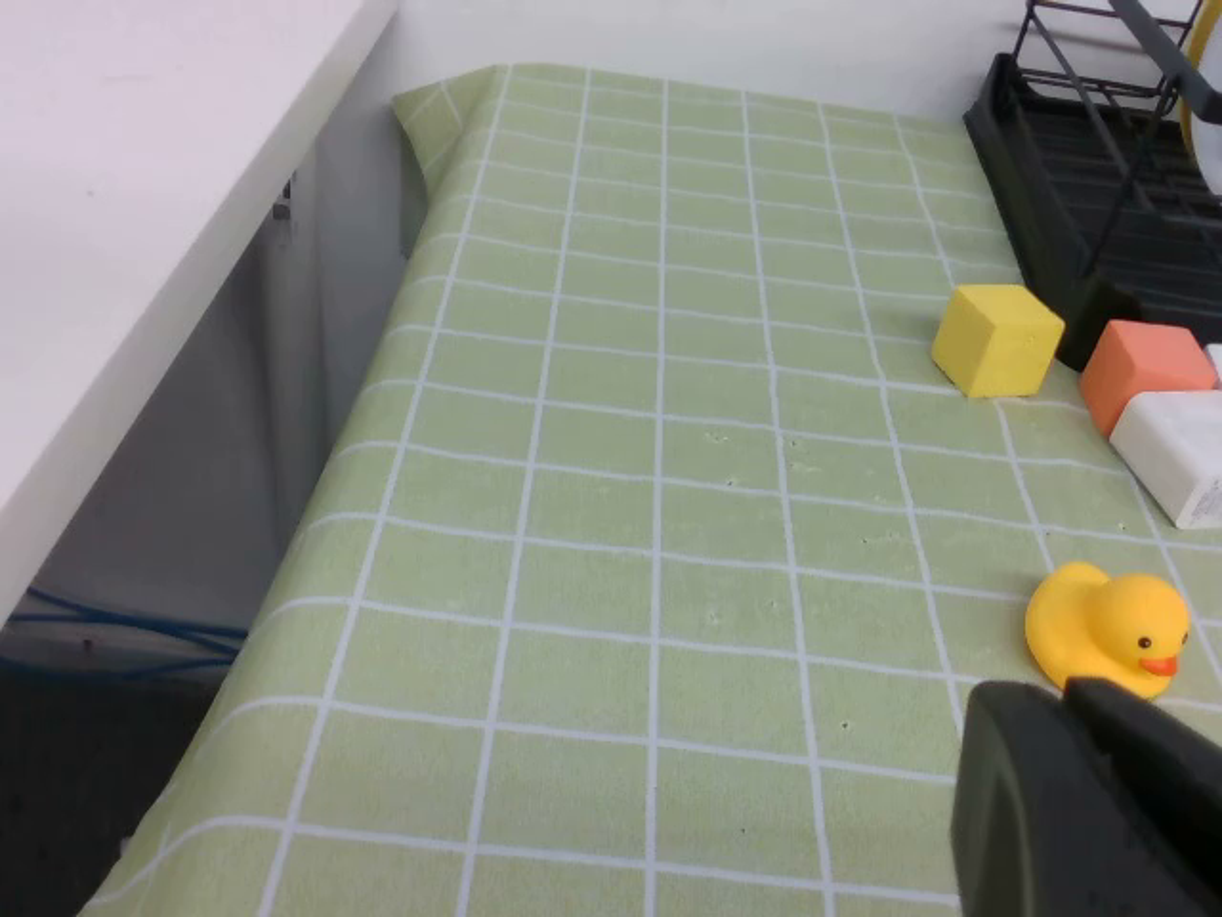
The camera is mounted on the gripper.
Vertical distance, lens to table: 27.5 cm.
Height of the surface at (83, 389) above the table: 3.9 cm.
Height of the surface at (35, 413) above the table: 3.9 cm.
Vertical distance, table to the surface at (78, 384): 3.9 cm.
